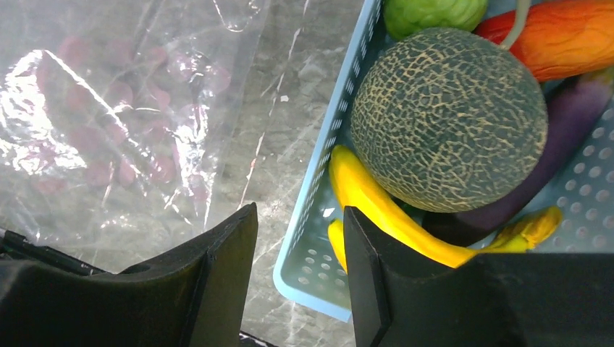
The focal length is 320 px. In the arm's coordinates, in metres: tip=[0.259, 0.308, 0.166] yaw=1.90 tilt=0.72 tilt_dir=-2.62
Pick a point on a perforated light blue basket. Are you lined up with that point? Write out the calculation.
Perforated light blue basket: pixel (310, 277)
Spot straight below the gripper: (329, 173)
Error right in the image ≈ -0.013 m
Error up in the image ≈ -0.082 m
Image right, in the arm's axes = (cos(yaw), sin(yaw)) = (cos(1.90), sin(1.90)) = (-0.323, 0.946)
Image up, in the arm's axes = (-sin(yaw), cos(yaw)) = (-0.946, -0.323)
Move = error right × image right + error up × image up = -0.013 × (-0.323, 0.946) + (-0.082) × (-0.946, -0.323) = (0.082, 0.014) m
Target = tip + move = (0.259, 0.308) + (0.082, 0.014) = (0.341, 0.322) m
Distance to move = √(0.082² + 0.014²) = 0.083 m
Lined up (within 0.02 m)? 0.083 ≥ 0.02, so no
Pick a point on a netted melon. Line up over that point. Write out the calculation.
Netted melon: pixel (450, 117)
Spot straight below the gripper: (329, 173)
Error right in the image ≈ 0.073 m
Error up in the image ≈ 0.044 m
Image right, in the arm's axes = (cos(yaw), sin(yaw)) = (cos(1.90), sin(1.90)) = (-0.323, 0.946)
Image up, in the arm's axes = (-sin(yaw), cos(yaw)) = (-0.946, -0.323)
Move = error right × image right + error up × image up = 0.073 × (-0.323, 0.946) + 0.044 × (-0.946, -0.323) = (-0.065, 0.055) m
Target = tip + move = (0.259, 0.308) + (-0.065, 0.055) = (0.194, 0.363) m
Distance to move = √((-0.065)² + 0.055²) = 0.085 m
Lined up to begin with (within 0.02 m)? 0.085 ≥ 0.02, so no
